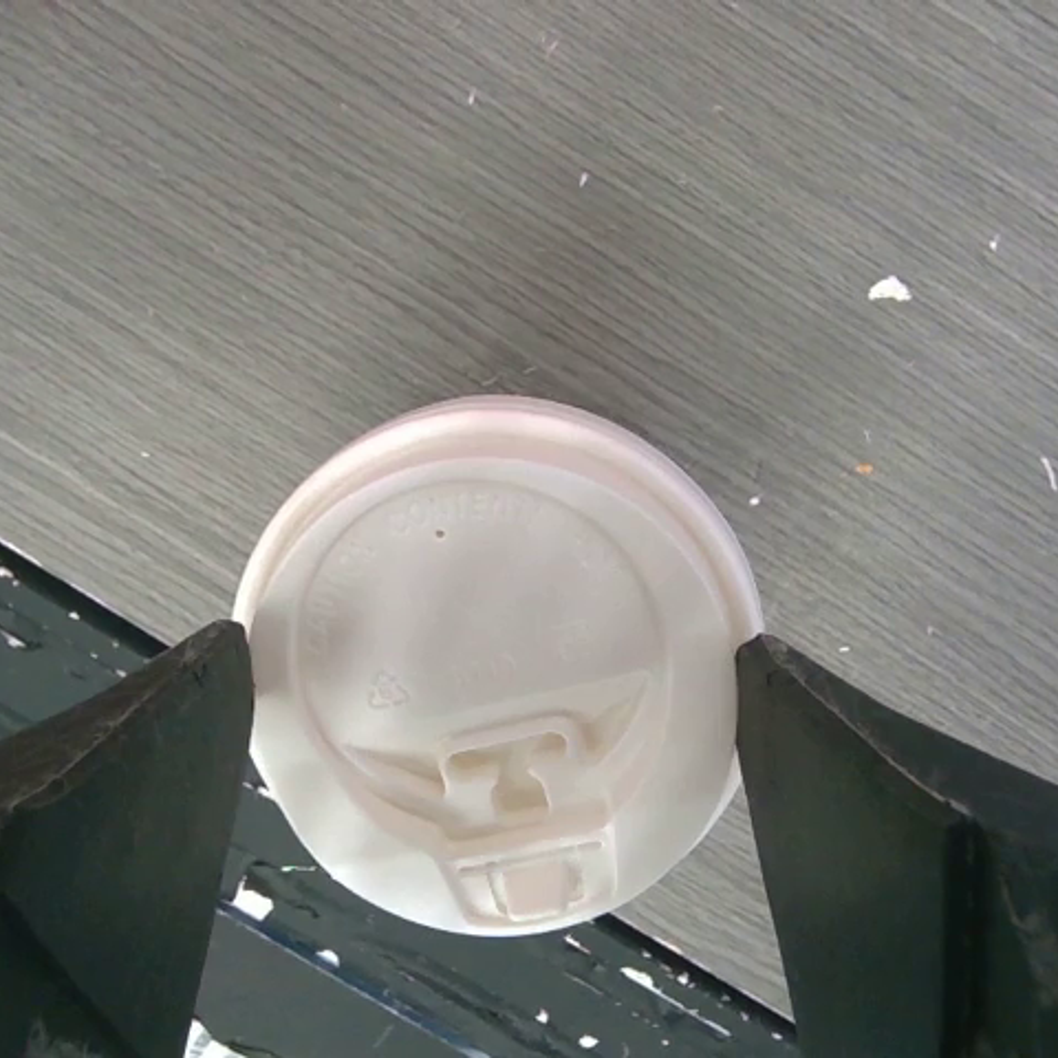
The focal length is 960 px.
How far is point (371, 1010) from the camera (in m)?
0.30
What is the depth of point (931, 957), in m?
0.08
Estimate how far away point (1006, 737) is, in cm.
26.7
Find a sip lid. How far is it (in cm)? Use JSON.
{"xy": [494, 607], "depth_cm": 14.5}
